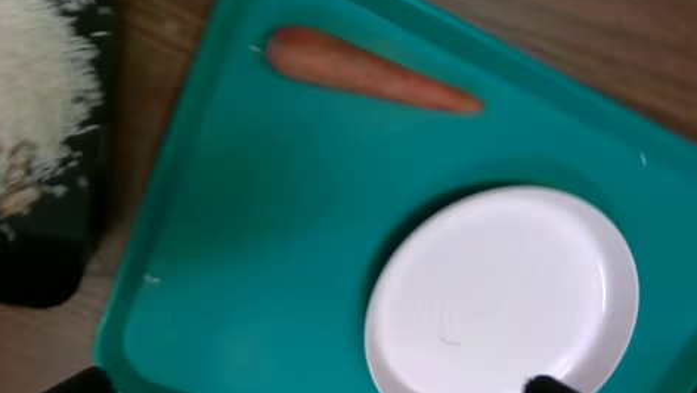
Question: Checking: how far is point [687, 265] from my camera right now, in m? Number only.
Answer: 0.353

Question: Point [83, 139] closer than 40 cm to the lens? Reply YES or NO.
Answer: YES

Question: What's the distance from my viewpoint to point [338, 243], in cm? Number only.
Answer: 31.0

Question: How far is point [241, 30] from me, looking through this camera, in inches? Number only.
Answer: 10.6

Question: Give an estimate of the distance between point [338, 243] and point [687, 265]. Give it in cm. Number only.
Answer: 25.3

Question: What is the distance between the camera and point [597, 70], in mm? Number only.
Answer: 308

